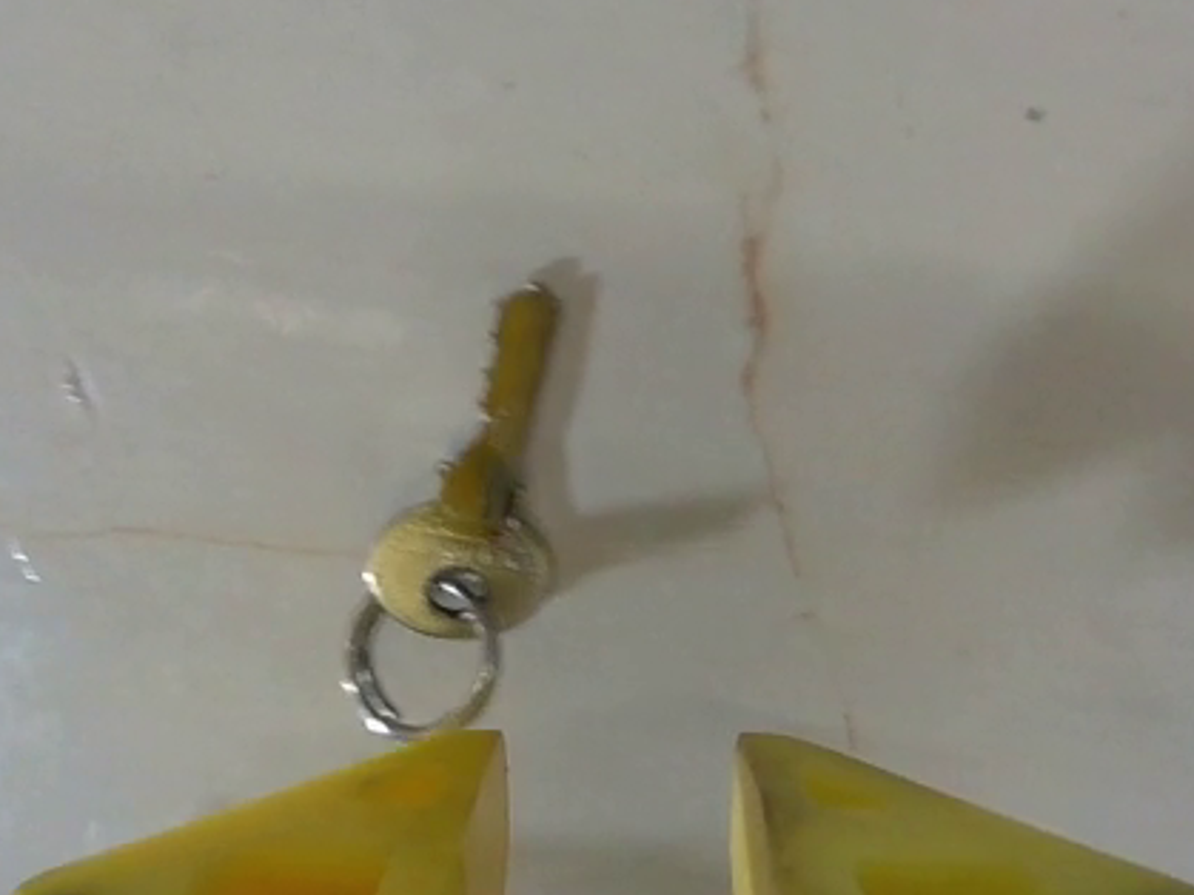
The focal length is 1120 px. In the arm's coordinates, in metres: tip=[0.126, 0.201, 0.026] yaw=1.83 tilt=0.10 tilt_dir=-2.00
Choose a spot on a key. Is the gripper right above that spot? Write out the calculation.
Key: pixel (477, 483)
Spot straight below the gripper: (632, 688)
Offset right in the picture ≈ -0.014 m
Offset up in the picture ≈ 0.022 m
Picture right, in the arm's axes = (cos(yaw), sin(yaw)) = (cos(1.83), sin(1.83)) = (-0.256, 0.967)
Picture up, in the arm's axes = (-sin(yaw), cos(yaw)) = (-0.967, -0.256)
Move = offset right * picture right + offset up * picture up = -0.014 * (-0.256, 0.967) + 0.022 * (-0.967, -0.256) = (-0.018, -0.019) m
Goal = tip + move = (0.126, 0.201) + (-0.018, -0.019) = (0.108, 0.182) m
Distance to move = sqrt((-0.018)^2 + (-0.019)^2) = 0.026 m
Lined up (within 0.02 m)? 0.026 >= 0.02, so no
